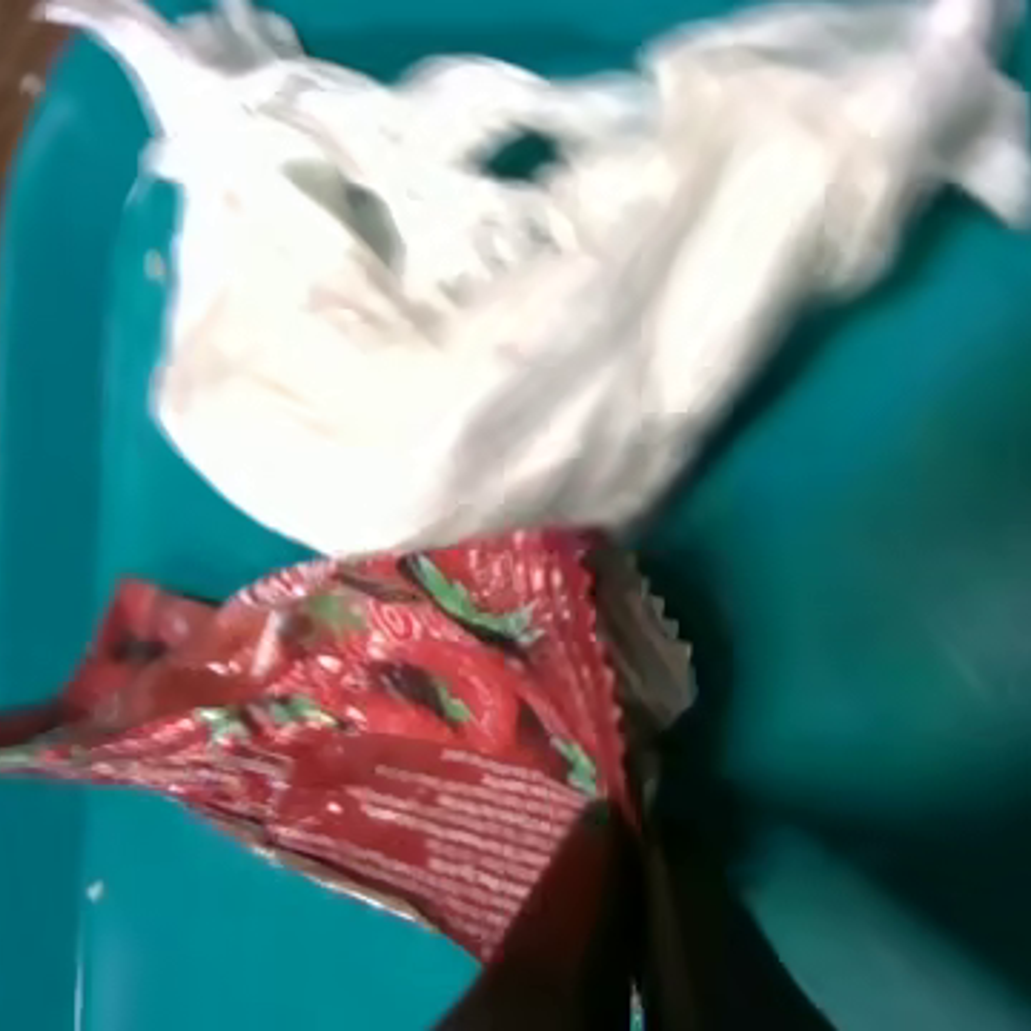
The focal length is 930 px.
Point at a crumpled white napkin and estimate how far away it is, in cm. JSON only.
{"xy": [531, 319], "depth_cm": 9.4}
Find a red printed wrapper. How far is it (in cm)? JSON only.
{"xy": [370, 720], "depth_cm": 11.9}
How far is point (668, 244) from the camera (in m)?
0.089
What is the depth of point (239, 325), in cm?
11.9
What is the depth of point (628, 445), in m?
0.098
